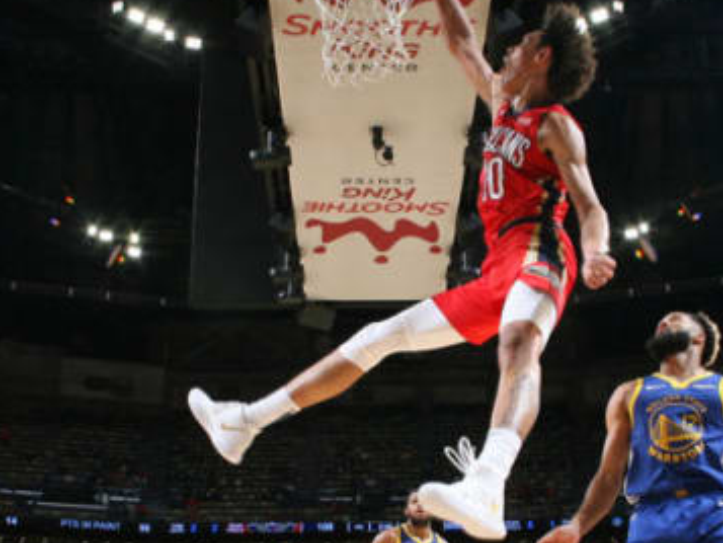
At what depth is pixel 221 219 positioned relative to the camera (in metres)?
11.6

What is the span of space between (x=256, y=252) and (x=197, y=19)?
3045 millimetres

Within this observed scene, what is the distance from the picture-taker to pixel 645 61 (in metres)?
17.7

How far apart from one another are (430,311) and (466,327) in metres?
0.19

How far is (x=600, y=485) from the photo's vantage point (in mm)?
5295

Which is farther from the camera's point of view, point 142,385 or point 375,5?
point 142,385

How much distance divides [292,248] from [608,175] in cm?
1620

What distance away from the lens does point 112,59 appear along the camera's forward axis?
59.2 ft

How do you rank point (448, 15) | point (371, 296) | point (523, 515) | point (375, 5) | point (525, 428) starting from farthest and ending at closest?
point (523, 515) > point (371, 296) > point (375, 5) > point (448, 15) > point (525, 428)

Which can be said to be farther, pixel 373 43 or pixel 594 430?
pixel 594 430

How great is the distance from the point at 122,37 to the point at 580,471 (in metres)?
17.7

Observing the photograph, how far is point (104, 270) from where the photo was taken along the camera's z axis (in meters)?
29.1

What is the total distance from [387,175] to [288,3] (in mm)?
2419

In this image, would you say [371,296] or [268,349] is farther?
[268,349]

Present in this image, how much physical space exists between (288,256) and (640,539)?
6923mm

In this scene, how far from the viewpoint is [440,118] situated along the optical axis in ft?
31.4

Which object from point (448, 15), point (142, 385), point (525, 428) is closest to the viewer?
point (525, 428)

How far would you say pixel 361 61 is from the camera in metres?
8.87

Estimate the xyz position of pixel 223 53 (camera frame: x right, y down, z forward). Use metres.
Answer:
(-1.22, -1.92, 9.70)

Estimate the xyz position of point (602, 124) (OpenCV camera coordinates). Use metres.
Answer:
(5.25, -3.20, 23.83)

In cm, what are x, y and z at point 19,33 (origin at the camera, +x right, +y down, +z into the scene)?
(-580, -403, 1863)

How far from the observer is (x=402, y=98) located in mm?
9287

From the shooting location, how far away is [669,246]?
2696cm
